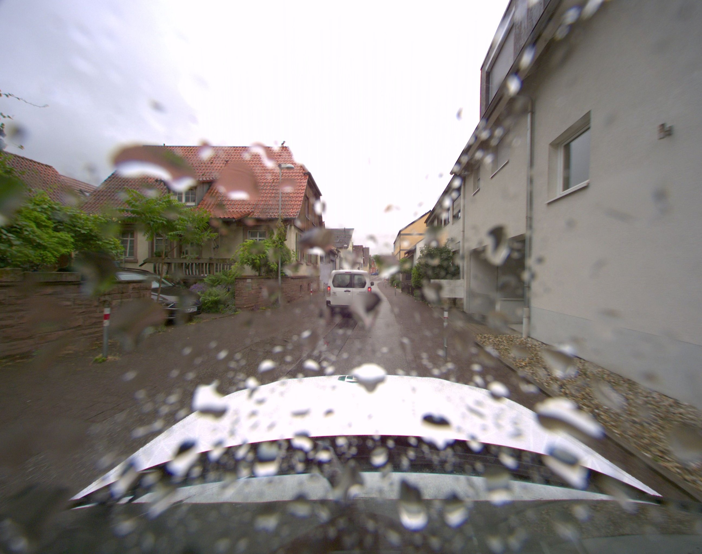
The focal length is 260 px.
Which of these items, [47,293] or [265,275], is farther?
[265,275]

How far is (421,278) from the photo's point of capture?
611 inches

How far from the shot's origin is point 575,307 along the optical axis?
4.83m

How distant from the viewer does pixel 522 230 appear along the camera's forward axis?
6919mm

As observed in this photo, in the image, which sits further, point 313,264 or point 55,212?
point 313,264

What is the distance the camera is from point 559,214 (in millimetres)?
5333

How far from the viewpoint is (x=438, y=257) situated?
12649 mm

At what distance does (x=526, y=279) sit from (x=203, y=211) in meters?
7.89

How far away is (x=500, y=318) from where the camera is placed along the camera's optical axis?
8.23 meters

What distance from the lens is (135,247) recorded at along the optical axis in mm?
13448

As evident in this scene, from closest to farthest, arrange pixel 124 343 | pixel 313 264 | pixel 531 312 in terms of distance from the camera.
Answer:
pixel 124 343 → pixel 531 312 → pixel 313 264

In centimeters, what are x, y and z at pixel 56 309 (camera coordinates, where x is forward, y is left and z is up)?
(477, 544, -61)

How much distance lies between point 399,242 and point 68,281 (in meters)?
47.5

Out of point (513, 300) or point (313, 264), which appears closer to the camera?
point (513, 300)

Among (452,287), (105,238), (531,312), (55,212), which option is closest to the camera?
(531,312)

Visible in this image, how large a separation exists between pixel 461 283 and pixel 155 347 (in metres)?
11.6

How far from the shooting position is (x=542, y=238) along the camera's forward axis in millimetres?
5963

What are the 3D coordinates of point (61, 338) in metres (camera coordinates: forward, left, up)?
(4.85, 5.44, -1.15)

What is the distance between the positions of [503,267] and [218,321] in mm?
11708

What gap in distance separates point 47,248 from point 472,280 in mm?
13975

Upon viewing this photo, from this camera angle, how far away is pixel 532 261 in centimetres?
635

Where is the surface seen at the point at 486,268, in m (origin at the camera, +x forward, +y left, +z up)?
(11.98, -5.95, 0.31)

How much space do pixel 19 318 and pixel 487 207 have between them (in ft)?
39.0
